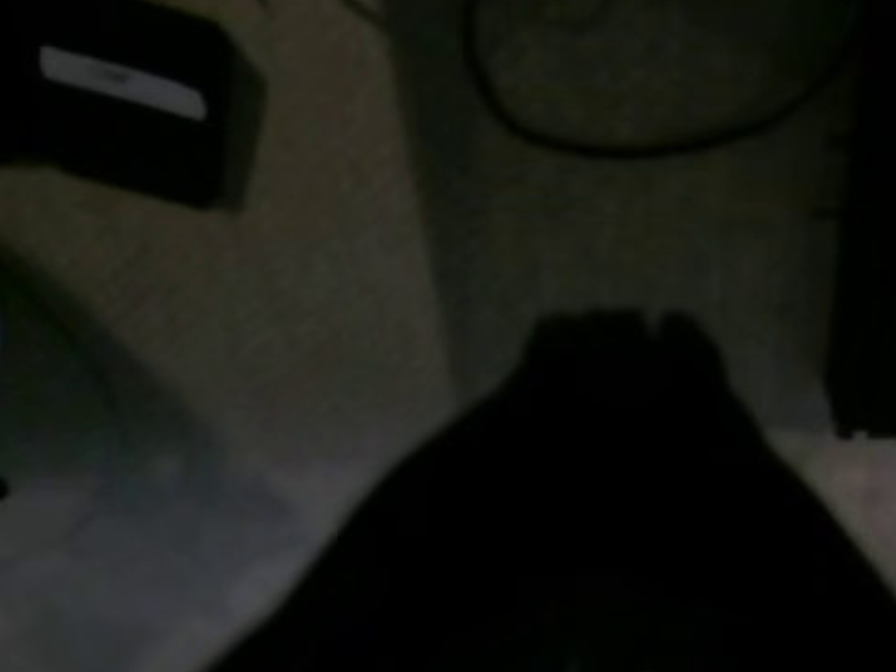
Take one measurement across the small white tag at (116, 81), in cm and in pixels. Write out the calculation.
Real size ~ 9.8 cm
Opposite edges: (42, 61), (206, 106)
Size in the image = sqrt((206 - 42)**2 + (106 - 61)**2) = 170 px
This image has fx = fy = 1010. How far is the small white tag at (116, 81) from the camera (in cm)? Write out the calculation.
Depth = focal length * real size / size in the image = 1010 * 9.8 / 170 = 58.2 cm
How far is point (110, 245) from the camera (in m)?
0.722
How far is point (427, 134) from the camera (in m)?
0.655
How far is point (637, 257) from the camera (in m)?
0.700
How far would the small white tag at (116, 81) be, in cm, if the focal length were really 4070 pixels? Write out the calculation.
Depth = focal length * real size / size in the image = 4070 * 9.8 / 170 = 234.6 cm
